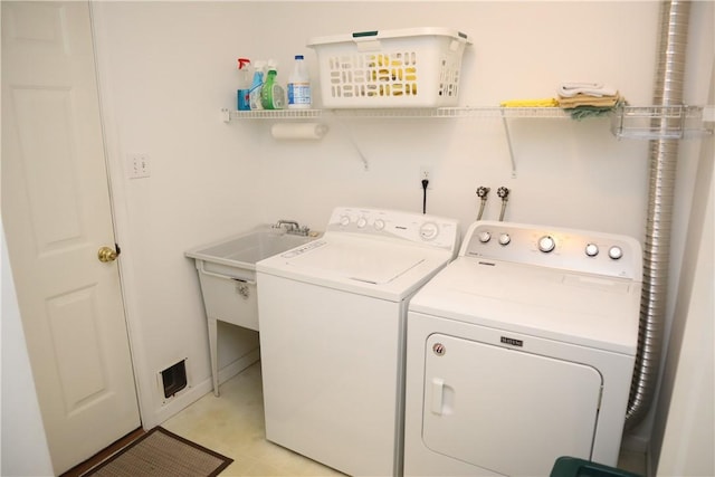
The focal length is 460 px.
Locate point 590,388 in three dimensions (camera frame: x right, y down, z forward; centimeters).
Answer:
(71, 46, 142)

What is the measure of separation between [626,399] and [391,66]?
4.85 ft

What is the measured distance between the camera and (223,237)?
8.70 feet

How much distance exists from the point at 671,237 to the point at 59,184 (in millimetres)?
2498

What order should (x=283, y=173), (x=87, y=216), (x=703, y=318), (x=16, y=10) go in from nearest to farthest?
(x=703, y=318) → (x=16, y=10) → (x=87, y=216) → (x=283, y=173)

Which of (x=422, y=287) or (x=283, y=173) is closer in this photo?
(x=422, y=287)

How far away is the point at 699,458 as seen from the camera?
0.65 metres

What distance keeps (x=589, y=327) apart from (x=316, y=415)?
46.6 inches

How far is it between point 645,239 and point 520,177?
0.57m

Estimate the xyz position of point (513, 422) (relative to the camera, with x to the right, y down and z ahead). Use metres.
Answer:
(0.52, 0.62, 1.56)

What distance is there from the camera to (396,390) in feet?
5.81

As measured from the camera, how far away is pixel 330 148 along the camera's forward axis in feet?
8.59

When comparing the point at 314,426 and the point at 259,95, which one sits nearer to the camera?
the point at 314,426

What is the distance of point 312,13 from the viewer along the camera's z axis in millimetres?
2500

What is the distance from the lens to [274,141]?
279 cm

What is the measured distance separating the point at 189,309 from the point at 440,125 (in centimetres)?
162

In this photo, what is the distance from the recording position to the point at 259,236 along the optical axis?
2783 mm

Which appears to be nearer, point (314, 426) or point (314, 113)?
point (314, 426)

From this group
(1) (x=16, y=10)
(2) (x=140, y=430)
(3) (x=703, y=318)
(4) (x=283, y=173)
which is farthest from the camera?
(4) (x=283, y=173)

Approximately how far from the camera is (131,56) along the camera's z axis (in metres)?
2.05

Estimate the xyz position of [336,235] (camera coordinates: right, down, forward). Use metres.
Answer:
(-0.11, -0.02, 2.37)

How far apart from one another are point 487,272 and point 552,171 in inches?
23.2

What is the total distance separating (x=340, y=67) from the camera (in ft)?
6.78
